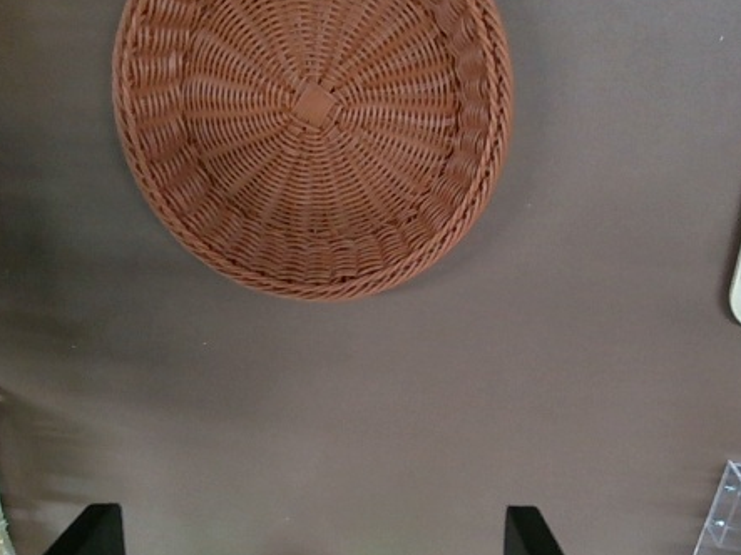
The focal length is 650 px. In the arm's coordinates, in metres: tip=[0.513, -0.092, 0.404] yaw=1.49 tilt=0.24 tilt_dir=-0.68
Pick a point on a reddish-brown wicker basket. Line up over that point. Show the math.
Reddish-brown wicker basket: pixel (313, 92)
Going straight down, the gripper lands at: (414, 202)
Gap right in the picture ≈ -0.078 m
Gap up in the picture ≈ 0.085 m
Picture right, in the arm's axes = (cos(yaw), sin(yaw)) = (cos(1.49), sin(1.49)) = (0.081, 0.997)
Picture up, in the arm's axes = (-sin(yaw), cos(yaw)) = (-0.997, 0.081)
Move = gap right × picture right + gap up × picture up = -0.078 × (0.081, 0.997) + 0.085 × (-0.997, 0.081) = (-0.091, -0.071) m
New position = tip + move = (0.513, -0.092) + (-0.091, -0.071) = (0.422, -0.163) m
Length of the move = √((-0.091)² + (-0.071)²) = 0.115 m
Lined up before the move (within 0.02 m)? 0.115 ≥ 0.02, so no
